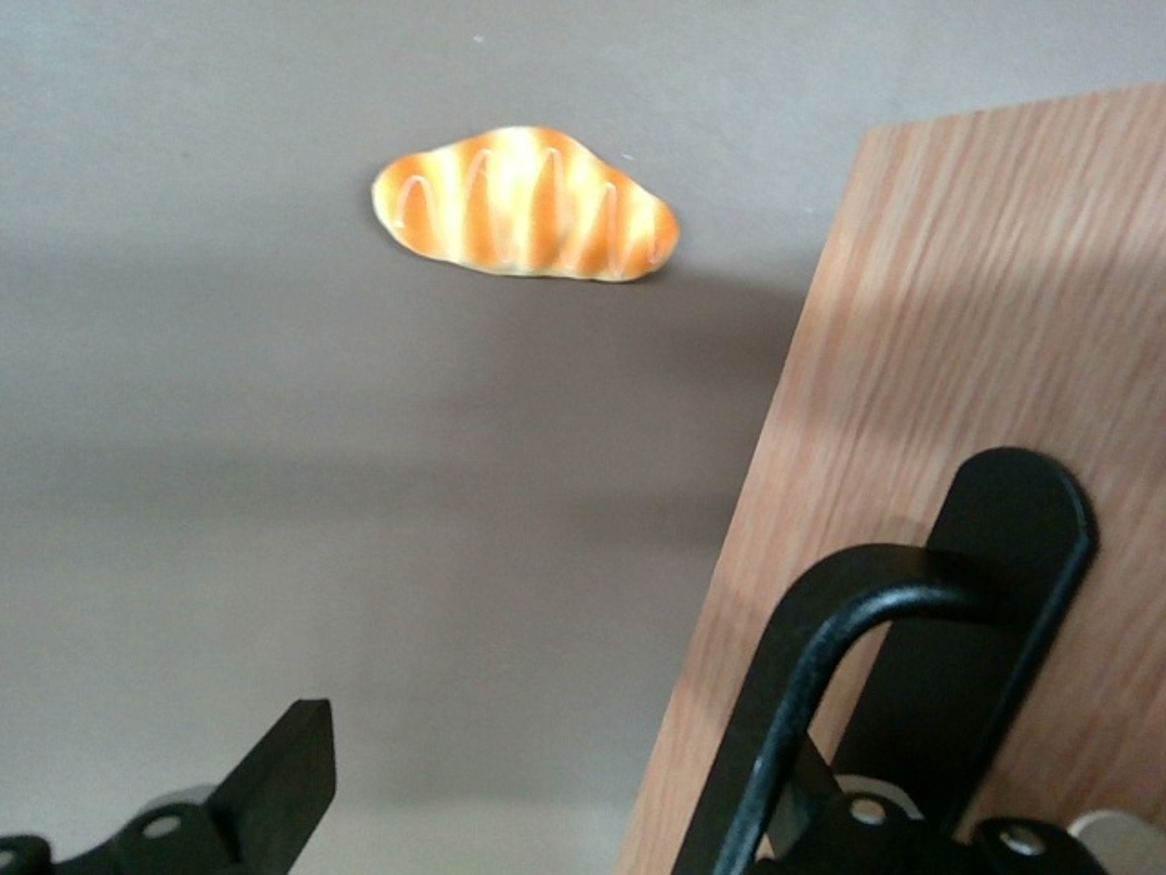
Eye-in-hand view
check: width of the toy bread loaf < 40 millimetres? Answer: Nope.
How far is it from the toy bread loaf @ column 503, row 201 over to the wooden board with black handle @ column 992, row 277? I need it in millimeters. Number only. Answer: 205
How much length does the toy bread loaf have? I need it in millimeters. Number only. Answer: 130
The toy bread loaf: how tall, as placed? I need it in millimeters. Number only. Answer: 38
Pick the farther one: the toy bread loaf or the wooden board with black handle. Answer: toy bread loaf
